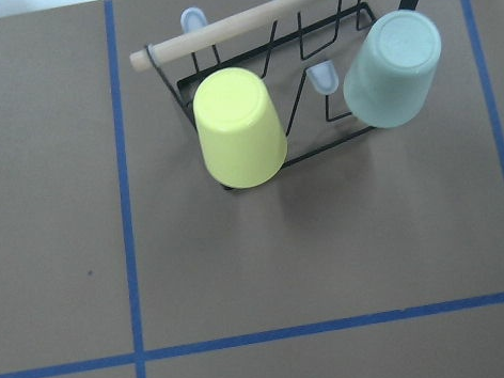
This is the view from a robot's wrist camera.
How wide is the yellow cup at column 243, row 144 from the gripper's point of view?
6.5 centimeters
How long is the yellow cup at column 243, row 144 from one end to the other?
10.4 centimeters
